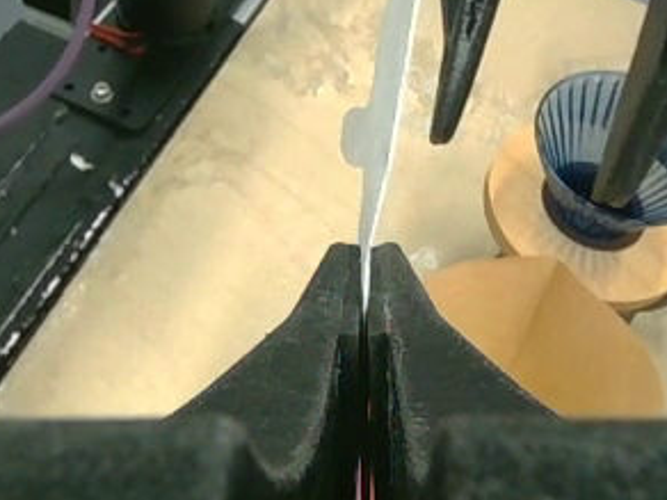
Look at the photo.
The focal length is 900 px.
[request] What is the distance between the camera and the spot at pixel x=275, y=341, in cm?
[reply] 10.2
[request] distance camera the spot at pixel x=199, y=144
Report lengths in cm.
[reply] 58.2
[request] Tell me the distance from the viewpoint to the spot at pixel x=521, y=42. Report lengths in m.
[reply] 0.691
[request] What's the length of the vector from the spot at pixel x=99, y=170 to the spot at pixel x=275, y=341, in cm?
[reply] 47.5
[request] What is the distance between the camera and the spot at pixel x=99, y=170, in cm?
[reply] 55.3
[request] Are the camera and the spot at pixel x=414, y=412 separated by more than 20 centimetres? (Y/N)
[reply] N
